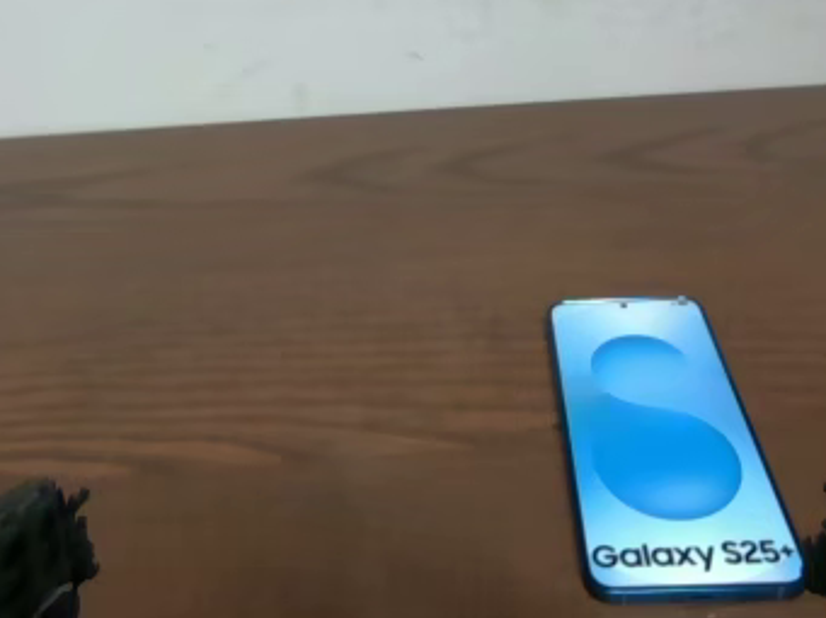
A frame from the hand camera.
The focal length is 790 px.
side shift to align with the phone at (686,536): right 85 mm
TCP to the phone at (686,536) along tool axis: 130 mm
Aim at the phone at (686,536) image vertical direction: down
